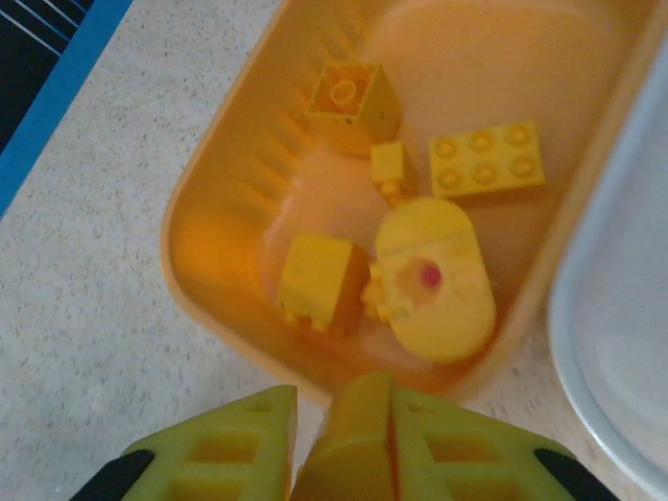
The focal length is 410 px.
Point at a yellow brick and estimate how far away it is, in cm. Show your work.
Position in the image: (495, 159)
Edge pixels: (431, 168), (539, 152)
Apparent span = √((539 - 431)² + (168 - 152)²) = 109 px
True span ≈ 4.7 cm
Depth = focal length · true span / apparent span = 410 · 4.7 / 109 = 17.7 cm
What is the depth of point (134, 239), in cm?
29.3
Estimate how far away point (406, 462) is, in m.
0.060
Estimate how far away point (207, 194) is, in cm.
20.4
